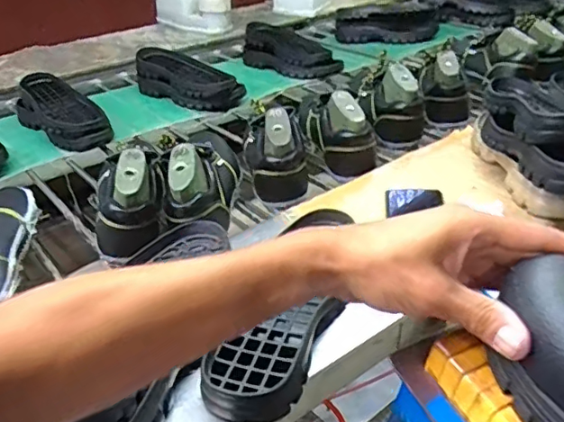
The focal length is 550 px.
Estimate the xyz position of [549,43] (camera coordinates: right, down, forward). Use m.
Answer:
(0.555, -0.348, 1.187)

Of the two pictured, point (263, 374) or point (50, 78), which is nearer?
point (263, 374)

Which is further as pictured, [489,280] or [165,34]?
[165,34]

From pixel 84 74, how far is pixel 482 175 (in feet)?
3.386

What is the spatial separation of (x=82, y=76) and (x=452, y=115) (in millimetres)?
911

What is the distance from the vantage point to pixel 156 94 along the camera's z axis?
1.244 m

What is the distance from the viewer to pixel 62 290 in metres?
0.306

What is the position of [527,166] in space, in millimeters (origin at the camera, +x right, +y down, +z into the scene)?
(308, -56, 710)

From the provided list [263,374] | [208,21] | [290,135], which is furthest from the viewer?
[208,21]

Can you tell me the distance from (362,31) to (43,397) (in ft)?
4.832

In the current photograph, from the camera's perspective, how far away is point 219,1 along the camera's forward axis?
1.579m

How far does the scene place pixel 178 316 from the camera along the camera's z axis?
0.312m

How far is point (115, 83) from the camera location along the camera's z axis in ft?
4.544

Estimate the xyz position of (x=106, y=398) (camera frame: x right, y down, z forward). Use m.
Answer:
(-0.101, 0.108, 0.313)

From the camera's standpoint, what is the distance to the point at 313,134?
3.158 feet

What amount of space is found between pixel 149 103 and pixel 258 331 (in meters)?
0.825

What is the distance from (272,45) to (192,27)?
31.0 centimetres

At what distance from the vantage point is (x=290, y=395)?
472 mm

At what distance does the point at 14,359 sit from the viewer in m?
0.273

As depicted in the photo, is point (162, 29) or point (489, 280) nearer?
point (489, 280)

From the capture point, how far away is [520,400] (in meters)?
0.320

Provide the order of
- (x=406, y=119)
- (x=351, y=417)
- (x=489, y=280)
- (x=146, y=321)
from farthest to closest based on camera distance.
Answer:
(x=351, y=417), (x=406, y=119), (x=489, y=280), (x=146, y=321)

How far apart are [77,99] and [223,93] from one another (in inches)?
11.81
